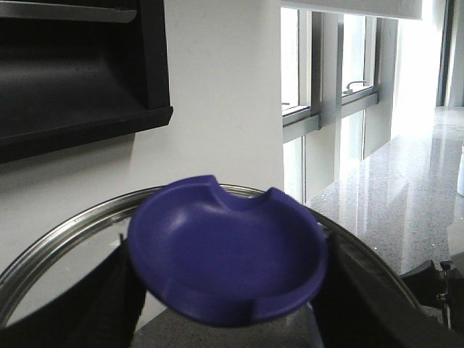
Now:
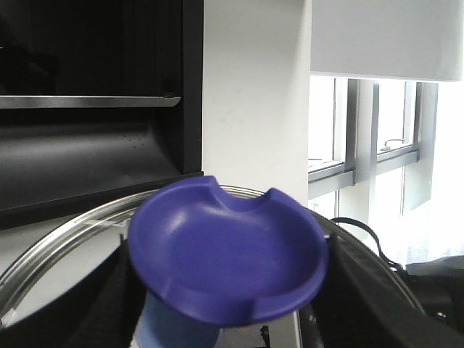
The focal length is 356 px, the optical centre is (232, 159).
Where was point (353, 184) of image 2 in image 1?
[319, 128]
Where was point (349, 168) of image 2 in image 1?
[315, 112]
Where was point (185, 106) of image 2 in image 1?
[144, 25]
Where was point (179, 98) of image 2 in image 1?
[135, 11]
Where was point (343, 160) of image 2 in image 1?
[309, 104]
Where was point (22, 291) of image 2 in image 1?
moved
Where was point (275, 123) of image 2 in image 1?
[246, 55]
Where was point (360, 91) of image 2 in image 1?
[324, 28]
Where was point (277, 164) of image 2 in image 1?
[250, 102]
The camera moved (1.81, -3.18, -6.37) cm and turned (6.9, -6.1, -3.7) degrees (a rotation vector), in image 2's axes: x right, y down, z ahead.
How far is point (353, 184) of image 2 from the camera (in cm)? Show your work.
Match in image 1: (319, 128)
Lens distortion: small
With the camera's turn undone = (319, 128) rotated by (-6.9, 6.1, 3.7) degrees = (361, 178)
Parallax in x = 361 − 353 = 8 px, too small to triangulate
Estimated depth ≈ 173.4 cm
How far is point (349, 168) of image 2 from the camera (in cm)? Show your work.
Match in image 1: (315, 112)
Lens distortion: small
With the camera's turn undone = (315, 112) rotated by (-6.9, 6.1, 3.7) degrees = (357, 161)
Parallax in x = 357 − 349 = 8 px, too small to triangulate
Estimated depth ≈ 170.4 cm
